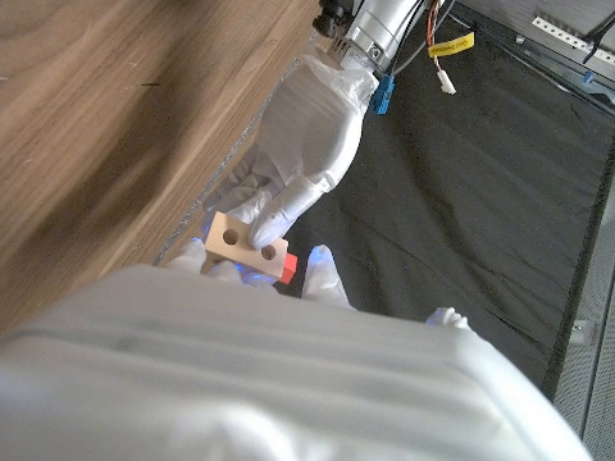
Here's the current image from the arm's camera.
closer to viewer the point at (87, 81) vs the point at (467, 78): the point at (87, 81)
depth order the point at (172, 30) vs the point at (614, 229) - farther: the point at (614, 229)
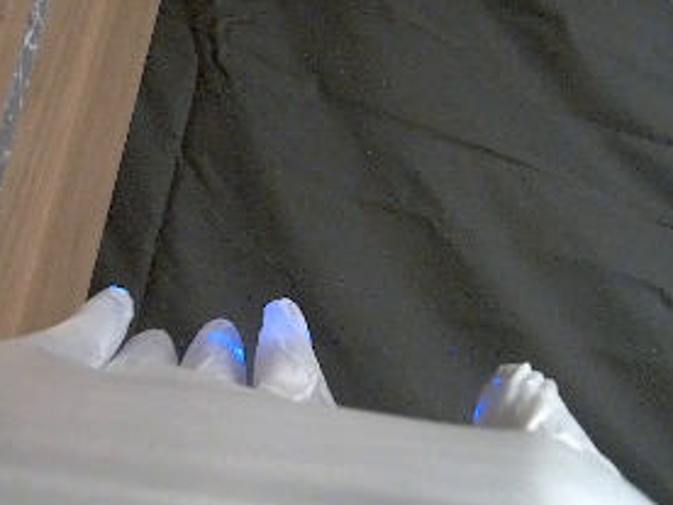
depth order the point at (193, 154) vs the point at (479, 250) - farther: the point at (479, 250)
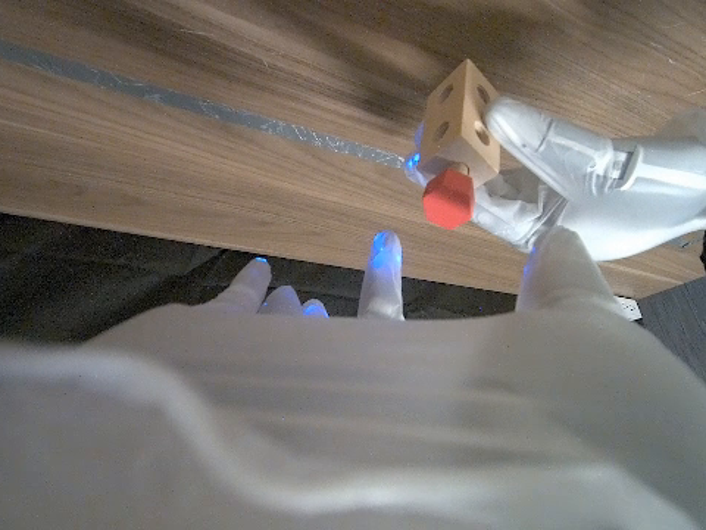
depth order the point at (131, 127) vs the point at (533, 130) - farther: the point at (131, 127)
